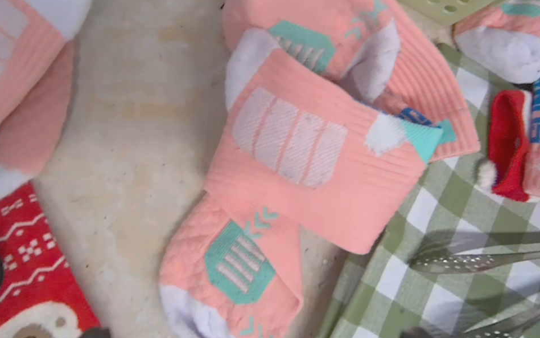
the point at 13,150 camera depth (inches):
8.3
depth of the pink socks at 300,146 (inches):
8.3
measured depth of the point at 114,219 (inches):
9.5
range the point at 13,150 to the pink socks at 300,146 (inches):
6.5
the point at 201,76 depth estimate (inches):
10.2
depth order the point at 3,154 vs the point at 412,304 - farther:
point at 412,304
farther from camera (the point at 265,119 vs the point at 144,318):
point at 144,318
